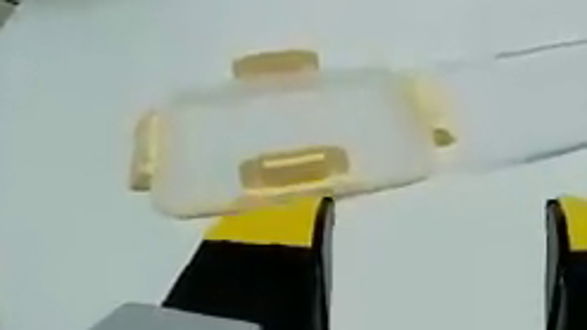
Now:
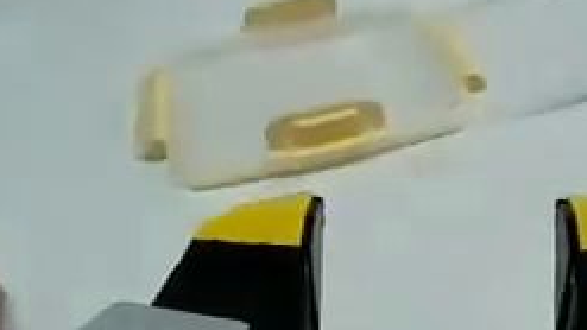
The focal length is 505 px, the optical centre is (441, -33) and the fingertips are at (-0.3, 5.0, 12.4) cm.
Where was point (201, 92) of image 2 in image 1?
[189, 131]
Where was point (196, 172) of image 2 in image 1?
[179, 202]
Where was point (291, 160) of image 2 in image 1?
[261, 197]
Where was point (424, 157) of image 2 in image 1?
[388, 203]
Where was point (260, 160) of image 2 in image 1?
[235, 195]
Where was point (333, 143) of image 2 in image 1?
[300, 185]
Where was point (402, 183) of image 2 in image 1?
[370, 226]
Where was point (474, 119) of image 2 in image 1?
[441, 169]
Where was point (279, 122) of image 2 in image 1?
[253, 162]
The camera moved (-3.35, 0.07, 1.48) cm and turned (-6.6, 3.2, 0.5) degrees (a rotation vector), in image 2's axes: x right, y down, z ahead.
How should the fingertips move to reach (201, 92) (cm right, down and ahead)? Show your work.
Same point in image 1: (189, 131)
Lens distortion: too large to triangulate
Depth ≈ 27.2 cm
Right of the camera ≈ -14.4 cm
Down from the camera ≈ 7.5 cm
Offset = (right, down, depth) − fingertips = (-14.4, 7.5, 27.2) − (-0.3, 5.0, 12.4) = (-14.1, 2.5, 14.8) cm
Between the fingers? no
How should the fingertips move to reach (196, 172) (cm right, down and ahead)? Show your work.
Same point in image 1: (179, 202)
Lens distortion: too large to triangulate
Depth ≈ 22.5 cm
Right of the camera ≈ -12.8 cm
Down from the camera ≈ 10.7 cm
Offset = (right, down, depth) − fingertips = (-12.8, 10.7, 22.5) − (-0.3, 5.0, 12.4) = (-12.5, 5.7, 10.1) cm
Between the fingers? no
